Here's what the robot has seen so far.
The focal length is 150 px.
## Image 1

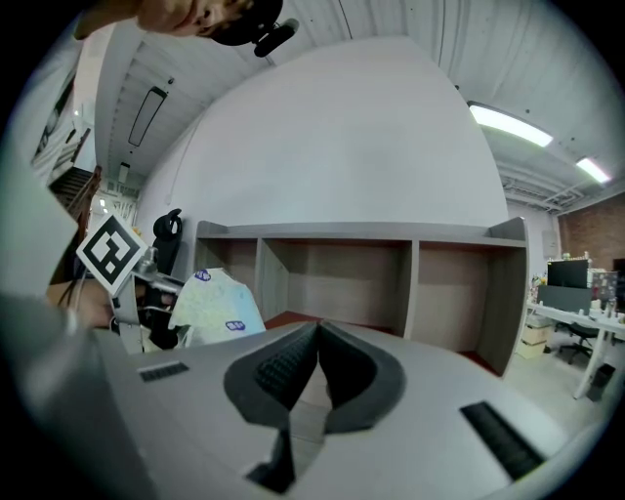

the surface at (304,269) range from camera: 41.7 centimeters
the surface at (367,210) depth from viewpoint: 36.5 centimeters
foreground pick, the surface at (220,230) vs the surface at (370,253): the surface at (370,253)
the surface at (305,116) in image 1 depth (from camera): 47.7 centimeters
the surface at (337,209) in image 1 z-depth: 39.5 centimeters
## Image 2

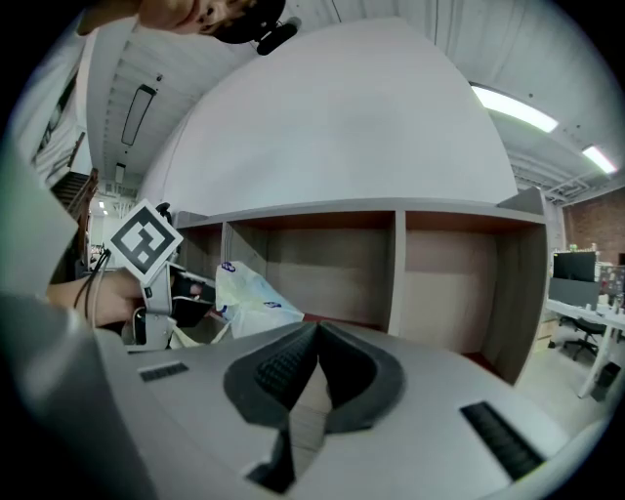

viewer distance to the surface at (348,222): 24.3 centimeters
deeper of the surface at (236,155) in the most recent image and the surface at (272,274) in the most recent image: the surface at (236,155) in the most recent image
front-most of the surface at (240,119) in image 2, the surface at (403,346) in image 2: the surface at (403,346) in image 2
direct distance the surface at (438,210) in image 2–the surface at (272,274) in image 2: 36.9 centimeters
